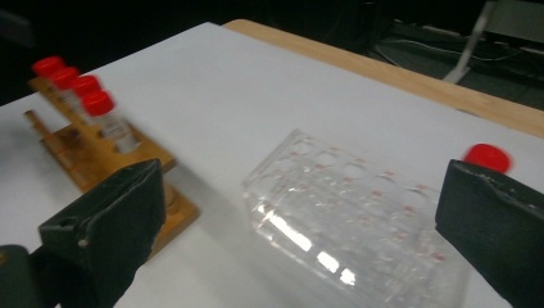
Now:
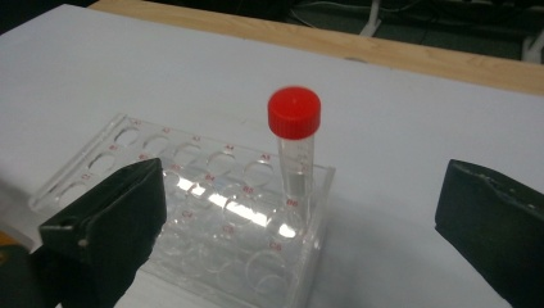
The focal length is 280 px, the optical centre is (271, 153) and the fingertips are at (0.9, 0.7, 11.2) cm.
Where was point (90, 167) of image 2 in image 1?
[278, 165]
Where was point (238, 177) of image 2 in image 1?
[398, 198]
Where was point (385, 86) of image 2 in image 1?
[502, 144]
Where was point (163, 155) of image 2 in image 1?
[333, 168]
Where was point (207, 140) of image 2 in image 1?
[370, 164]
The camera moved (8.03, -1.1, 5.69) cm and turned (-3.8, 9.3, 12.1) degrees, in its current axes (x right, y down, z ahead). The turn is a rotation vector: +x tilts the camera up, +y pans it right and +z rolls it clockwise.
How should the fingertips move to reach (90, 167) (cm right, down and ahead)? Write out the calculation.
Match in image 1: (278, 165)
Lens distortion: small
Corrected for the turn = (278, 165) rotated by (3.8, -9.3, -12.1) degrees = (233, 150)
Shift in x = 233 - 90 = 143 px
Pixels from centre = 233 - 271 = -38 px
Depth = (focal length · move right - pixels from centre · move ahead) / shift = (280 · 8.03 - (-38) · 5.69) / 143 = (2248.4 - (-216.22)) / 143 = 2464.62 / 143 = 17.2 cm
Right of the camera = (x - centre x) · depth / focal length = (90 - 271) · 17.2 / 280 = -11.1 cm
Down from the camera = (y - centre y) · depth / focal length = (167 - 153) · 17.2 / 280 = 0.9 cm
Offset = (right, down, depth) - fingertips = (-11.1, 0.9, 17.2) - (0.9, 0.7, 11.2) = (-12.0, 0.2, 6.0) cm
If I closed now, would that point be between the fingertips? no
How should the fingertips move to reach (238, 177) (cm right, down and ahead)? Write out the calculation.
Match in image 1: (398, 198)
Lens distortion: small
Corrected for the turn = (398, 198) rotated by (3.8, -9.3, -12.1) degrees = (350, 156)
Shift in x = 350 - 238 = 112 px
Pixels from centre = 350 - 271 = 79 px
Depth = (focal length · move right - pixels from centre · move ahead) / shift = (280 · 8.03 - 79 · 5.69) / 112 = (2248.4 - 449.51) / 112 = 1798.89 / 112 = 16.1 cm
Right of the camera = (x - centre x) · depth / focal length = (238 - 271) · 16.1 / 280 = -1.9 cm
Down from the camera = (y - centre y) · depth / focal length = (177 - 153) · 16.1 / 280 = 1.4 cm
Offset = (right, down, depth) - fingertips = (-1.9, 1.4, 16.1) - (0.9, 0.7, 11.2) = (-2.8, 0.7, 4.9) cm
If I closed now, would that point be between the fingertips? no
